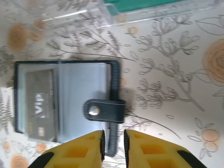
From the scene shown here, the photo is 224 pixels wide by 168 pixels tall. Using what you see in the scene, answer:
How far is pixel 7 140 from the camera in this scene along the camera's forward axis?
21.1 centimetres

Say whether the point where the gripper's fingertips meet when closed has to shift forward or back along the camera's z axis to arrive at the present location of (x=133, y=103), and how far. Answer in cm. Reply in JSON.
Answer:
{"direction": "forward", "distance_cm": 4.8}

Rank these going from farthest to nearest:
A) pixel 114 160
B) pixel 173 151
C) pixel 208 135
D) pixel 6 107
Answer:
pixel 6 107 > pixel 114 160 > pixel 208 135 > pixel 173 151

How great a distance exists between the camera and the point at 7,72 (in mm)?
208

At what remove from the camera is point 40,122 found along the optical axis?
172mm

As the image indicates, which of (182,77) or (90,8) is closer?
(182,77)

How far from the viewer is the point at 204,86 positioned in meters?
0.119

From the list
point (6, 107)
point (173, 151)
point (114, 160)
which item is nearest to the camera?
point (173, 151)

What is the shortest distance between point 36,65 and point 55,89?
4.3 cm

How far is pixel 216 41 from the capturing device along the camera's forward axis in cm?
11.5

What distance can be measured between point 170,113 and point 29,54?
0.197 meters

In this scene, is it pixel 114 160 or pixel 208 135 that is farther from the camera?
pixel 114 160

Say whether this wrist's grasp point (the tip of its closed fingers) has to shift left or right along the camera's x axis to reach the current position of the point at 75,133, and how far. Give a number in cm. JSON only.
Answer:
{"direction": "left", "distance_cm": 4.3}

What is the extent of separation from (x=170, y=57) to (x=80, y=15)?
114 millimetres

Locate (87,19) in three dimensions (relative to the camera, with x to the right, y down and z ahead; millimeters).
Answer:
(-30, -75, 158)

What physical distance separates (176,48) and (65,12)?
0.453ft

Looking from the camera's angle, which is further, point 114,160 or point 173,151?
point 114,160

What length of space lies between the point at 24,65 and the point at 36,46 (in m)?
0.030

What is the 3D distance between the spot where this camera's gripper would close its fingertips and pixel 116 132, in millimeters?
50

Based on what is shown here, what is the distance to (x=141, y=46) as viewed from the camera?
13.8cm

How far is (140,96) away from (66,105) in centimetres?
8.4

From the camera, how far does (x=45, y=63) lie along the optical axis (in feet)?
0.558

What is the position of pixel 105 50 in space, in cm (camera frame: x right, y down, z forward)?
(-0.8, -3.7, 15.1)

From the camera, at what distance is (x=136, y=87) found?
0.140 m

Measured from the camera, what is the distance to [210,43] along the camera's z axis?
0.117m

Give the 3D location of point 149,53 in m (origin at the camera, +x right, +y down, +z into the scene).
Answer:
(0.036, -0.030, 0.135)

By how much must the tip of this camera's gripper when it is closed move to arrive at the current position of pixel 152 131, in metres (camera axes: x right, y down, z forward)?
(0.038, 0.012, 0.042)
